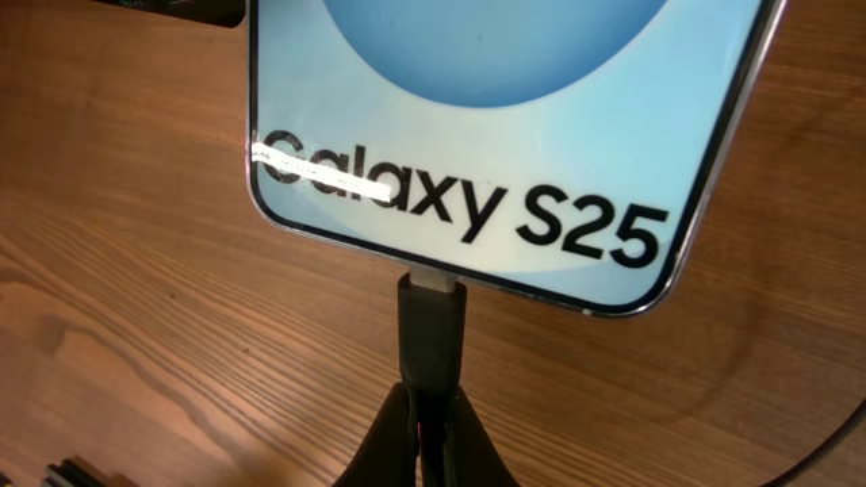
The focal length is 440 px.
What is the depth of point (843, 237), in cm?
26.6
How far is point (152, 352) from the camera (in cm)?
42.6
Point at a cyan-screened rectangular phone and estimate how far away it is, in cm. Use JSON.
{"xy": [501, 122], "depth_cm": 6.2}
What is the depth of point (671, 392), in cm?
28.4
